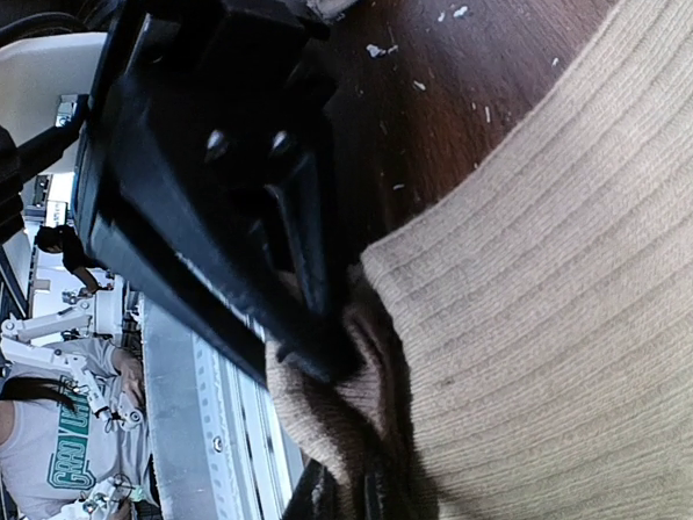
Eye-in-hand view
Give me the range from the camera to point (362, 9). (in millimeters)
As far as I can tell, point (362, 9) is 123mm from the camera.

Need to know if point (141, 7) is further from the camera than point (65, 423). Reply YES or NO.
NO

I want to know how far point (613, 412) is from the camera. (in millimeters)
The estimated depth of point (613, 412) from the camera is 50mm.

